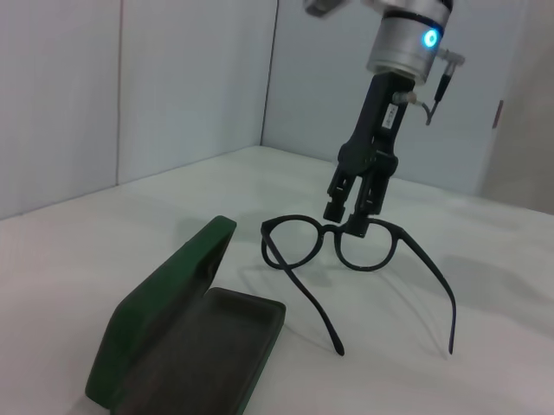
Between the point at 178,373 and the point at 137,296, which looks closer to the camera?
the point at 137,296

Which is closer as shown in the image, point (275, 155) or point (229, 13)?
point (229, 13)

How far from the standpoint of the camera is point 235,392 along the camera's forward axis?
12.93 inches

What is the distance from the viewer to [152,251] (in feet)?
1.68

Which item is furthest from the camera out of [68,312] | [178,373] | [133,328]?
[68,312]

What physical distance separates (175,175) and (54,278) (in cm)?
32.9

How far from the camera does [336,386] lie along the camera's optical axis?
0.35m

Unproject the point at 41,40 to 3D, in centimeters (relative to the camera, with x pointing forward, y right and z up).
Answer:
(50.7, -21.8, 16.2)

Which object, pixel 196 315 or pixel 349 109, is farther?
pixel 349 109

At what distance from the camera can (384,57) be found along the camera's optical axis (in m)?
0.42

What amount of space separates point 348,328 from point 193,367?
138 mm

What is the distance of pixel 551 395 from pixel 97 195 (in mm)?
502

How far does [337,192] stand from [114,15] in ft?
1.07

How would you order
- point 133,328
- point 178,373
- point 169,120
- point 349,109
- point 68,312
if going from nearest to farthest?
point 133,328, point 178,373, point 68,312, point 169,120, point 349,109

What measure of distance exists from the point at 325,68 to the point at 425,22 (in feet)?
1.71

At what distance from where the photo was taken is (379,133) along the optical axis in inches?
17.24

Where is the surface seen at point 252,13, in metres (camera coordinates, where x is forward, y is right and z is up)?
(0.860, -0.031, 0.320)

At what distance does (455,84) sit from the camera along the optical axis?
0.83 m

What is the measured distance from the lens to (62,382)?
0.33 metres

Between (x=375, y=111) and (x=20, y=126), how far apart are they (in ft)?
1.10

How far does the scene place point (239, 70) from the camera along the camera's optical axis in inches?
34.07

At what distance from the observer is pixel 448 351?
41.3cm

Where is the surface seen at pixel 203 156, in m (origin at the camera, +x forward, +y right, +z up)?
(0.843, -0.108, 0.085)
